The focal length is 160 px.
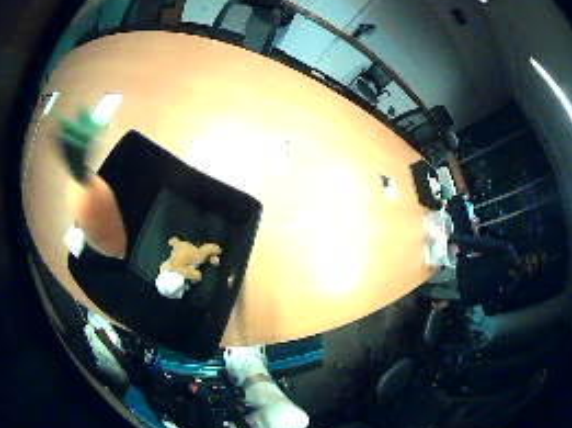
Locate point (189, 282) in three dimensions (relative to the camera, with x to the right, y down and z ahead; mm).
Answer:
(-276, 195, 426)

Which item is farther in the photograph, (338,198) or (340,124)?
(340,124)

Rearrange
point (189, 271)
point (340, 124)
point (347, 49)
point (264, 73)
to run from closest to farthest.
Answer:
point (189, 271), point (264, 73), point (340, 124), point (347, 49)

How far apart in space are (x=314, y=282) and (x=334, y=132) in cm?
77.8

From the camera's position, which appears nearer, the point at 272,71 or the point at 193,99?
the point at 193,99

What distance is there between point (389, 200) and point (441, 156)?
8.462 feet

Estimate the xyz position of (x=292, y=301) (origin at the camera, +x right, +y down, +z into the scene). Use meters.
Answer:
(0.013, 0.304, 0.542)

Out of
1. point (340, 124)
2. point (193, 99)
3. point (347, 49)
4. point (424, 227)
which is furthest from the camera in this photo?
point (347, 49)

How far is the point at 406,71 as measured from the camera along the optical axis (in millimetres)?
1544

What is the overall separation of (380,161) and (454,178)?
106.56 inches

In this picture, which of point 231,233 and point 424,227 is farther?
point 424,227

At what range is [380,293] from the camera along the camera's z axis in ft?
2.30

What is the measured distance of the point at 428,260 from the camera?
0.94m

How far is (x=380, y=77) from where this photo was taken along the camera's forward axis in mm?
1698

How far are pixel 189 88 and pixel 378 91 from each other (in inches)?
109.49

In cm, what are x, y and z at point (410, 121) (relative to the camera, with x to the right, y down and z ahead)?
(229.6, -169.2, 217.3)

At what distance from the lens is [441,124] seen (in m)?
0.92

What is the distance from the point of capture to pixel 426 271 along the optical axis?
0.93 meters

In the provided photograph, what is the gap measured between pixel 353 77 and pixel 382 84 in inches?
19.84

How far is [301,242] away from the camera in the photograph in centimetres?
60.7

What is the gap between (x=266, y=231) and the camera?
1.861 feet

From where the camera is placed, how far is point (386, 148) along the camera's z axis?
1073mm

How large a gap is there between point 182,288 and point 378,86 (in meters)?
3.15
